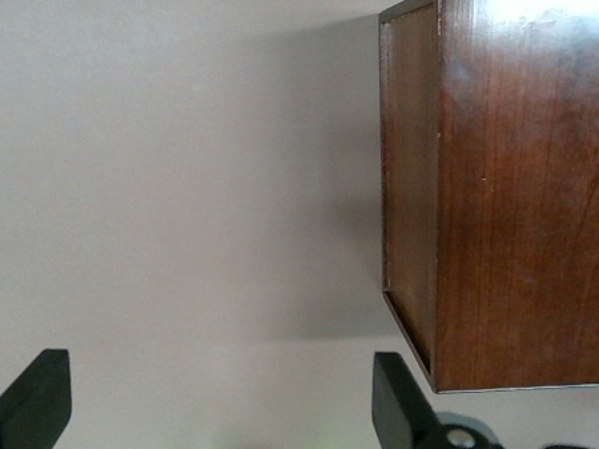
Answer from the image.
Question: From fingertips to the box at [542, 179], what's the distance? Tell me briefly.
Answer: roughly 35.3 cm

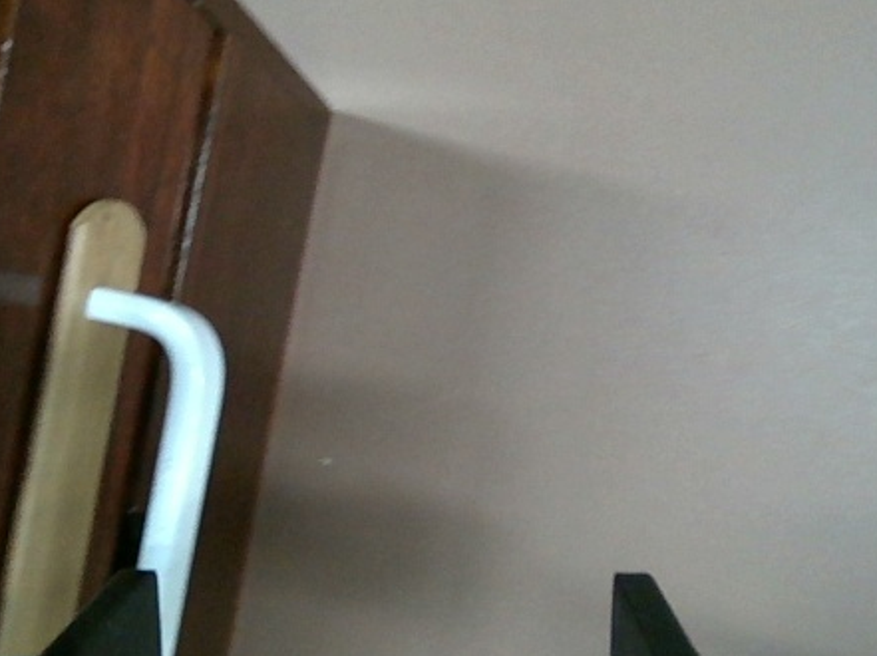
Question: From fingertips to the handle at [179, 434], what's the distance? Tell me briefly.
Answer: roughly 6.0 cm

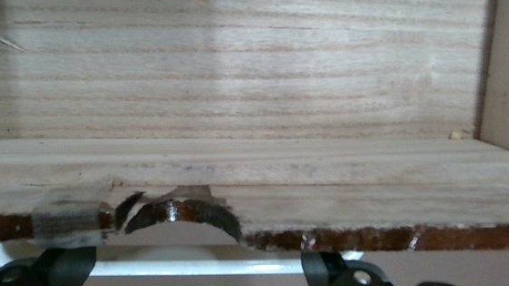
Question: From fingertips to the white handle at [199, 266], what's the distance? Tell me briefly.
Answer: roughly 4.8 cm

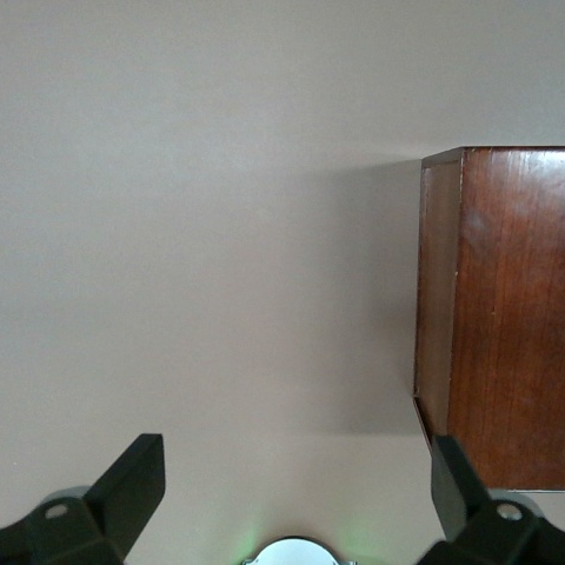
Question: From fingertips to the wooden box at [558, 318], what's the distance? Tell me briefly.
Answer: roughly 35.1 cm

